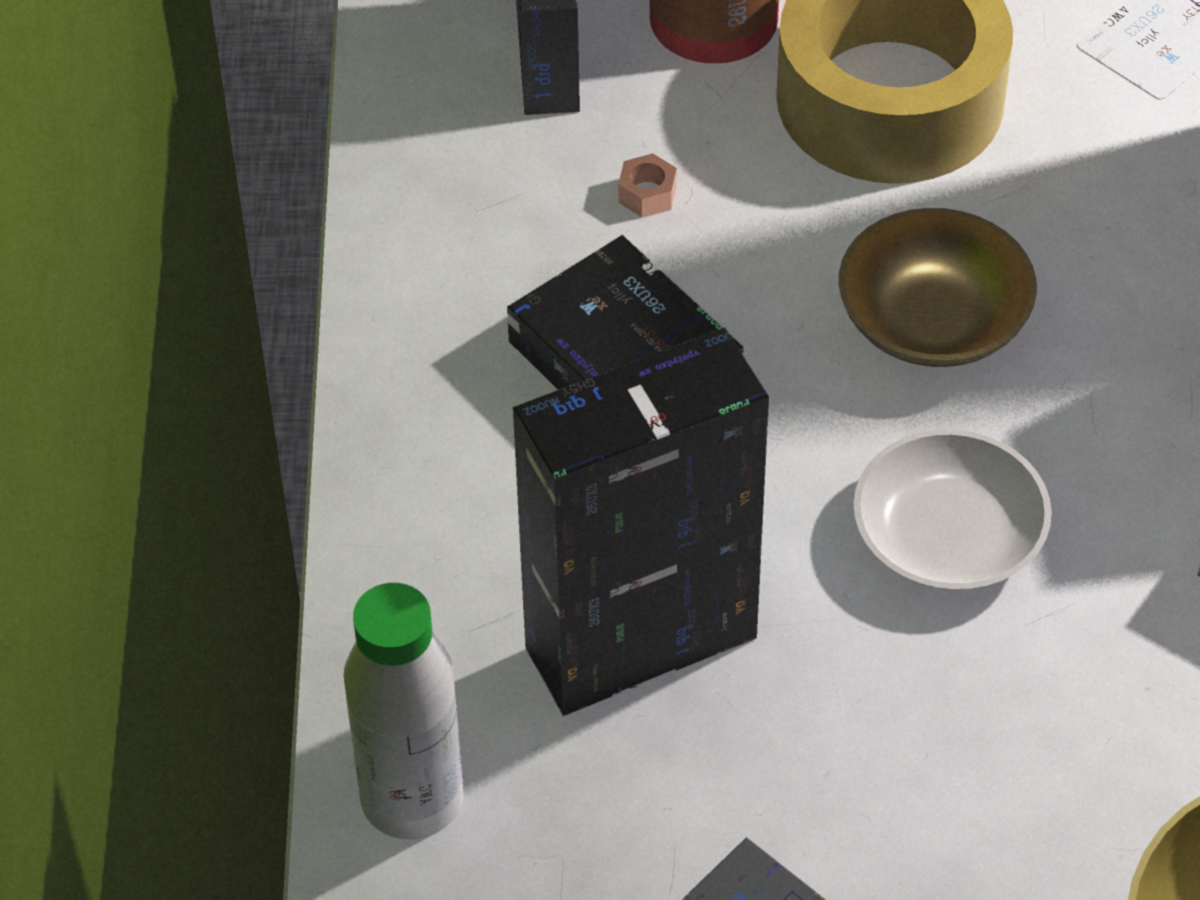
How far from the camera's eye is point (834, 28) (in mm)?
1585

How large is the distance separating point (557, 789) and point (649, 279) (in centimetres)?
25.8

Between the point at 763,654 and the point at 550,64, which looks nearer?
the point at 763,654

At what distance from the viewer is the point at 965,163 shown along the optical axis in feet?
5.113

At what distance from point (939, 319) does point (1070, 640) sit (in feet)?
0.594

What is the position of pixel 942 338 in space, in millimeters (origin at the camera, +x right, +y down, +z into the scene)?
(157, -51, 1490)

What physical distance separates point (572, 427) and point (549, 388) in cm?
23.0

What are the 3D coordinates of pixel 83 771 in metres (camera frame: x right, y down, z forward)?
(-0.216, 0.134, 1.354)

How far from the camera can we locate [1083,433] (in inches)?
57.54

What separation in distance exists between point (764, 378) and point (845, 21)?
8.30 inches

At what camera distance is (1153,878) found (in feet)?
4.189

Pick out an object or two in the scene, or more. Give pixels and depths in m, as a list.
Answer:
- nut (647,173): 1.550 m

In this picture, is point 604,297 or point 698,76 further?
point 698,76

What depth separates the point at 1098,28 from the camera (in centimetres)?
161.2

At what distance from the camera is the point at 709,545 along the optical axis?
1.323 meters

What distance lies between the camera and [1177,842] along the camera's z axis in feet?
4.209

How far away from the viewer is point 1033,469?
1.428 m

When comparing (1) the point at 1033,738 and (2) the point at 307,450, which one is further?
(2) the point at 307,450
